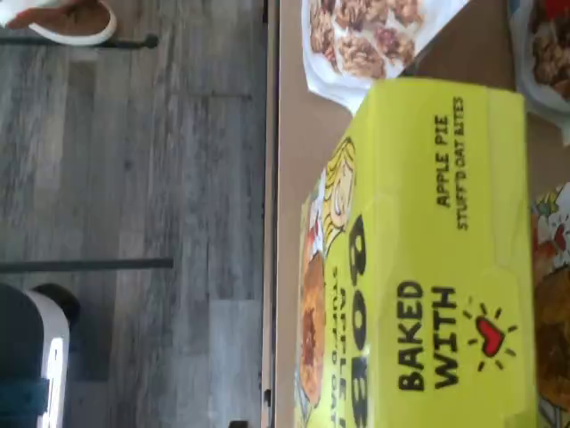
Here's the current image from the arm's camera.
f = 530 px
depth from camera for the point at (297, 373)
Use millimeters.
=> about 270 millimeters
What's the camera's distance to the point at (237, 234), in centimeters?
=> about 103.5 centimeters
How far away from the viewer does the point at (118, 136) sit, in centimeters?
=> about 106.8 centimeters
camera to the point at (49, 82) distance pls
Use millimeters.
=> about 1089 millimeters
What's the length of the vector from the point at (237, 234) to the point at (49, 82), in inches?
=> about 19.4 inches
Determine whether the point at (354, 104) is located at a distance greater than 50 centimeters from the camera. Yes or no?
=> no
